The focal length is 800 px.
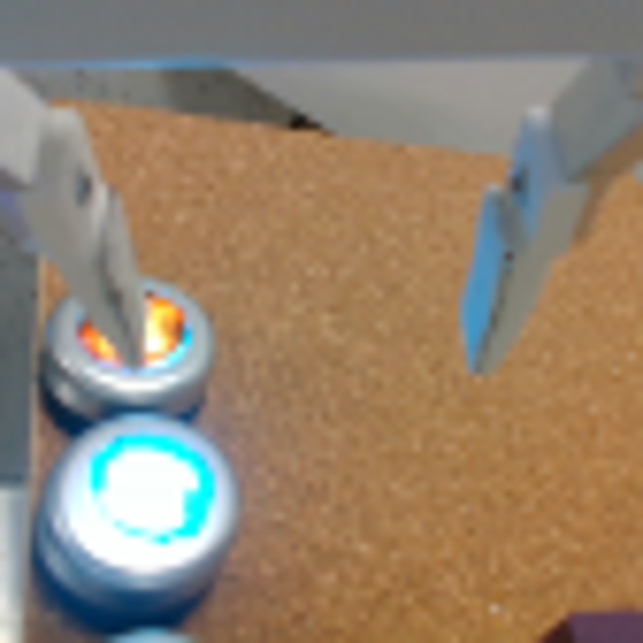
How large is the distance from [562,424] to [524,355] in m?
0.045

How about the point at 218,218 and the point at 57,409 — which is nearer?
the point at 57,409

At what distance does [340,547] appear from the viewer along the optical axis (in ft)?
1.090

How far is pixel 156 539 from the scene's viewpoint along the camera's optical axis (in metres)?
0.270

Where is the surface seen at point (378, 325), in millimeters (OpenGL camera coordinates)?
(26, -2, -424)

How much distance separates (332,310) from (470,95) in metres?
0.637

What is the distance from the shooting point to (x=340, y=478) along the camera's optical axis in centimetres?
35.4

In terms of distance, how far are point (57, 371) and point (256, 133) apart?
244 mm

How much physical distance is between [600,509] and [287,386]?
0.523 feet

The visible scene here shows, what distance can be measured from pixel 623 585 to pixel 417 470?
0.102m

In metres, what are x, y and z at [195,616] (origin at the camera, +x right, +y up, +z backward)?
(-0.049, -0.108, -0.297)

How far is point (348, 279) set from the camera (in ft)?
1.446

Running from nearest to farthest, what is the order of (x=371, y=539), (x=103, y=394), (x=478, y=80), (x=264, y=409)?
(x=103, y=394), (x=371, y=539), (x=264, y=409), (x=478, y=80)

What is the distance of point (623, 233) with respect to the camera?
21.58 inches

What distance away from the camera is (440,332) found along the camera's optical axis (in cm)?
43.3

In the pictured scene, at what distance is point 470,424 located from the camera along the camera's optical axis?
39.6 centimetres

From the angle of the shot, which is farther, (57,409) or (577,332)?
(577,332)

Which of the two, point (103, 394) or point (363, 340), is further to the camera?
point (363, 340)

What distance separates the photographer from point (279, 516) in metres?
0.334

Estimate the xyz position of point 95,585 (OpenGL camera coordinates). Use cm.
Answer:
(-7.7, -8.7, -26.9)

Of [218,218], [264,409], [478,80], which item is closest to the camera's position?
[264,409]

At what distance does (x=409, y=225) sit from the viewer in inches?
19.20

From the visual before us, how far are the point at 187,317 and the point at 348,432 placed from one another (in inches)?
3.65
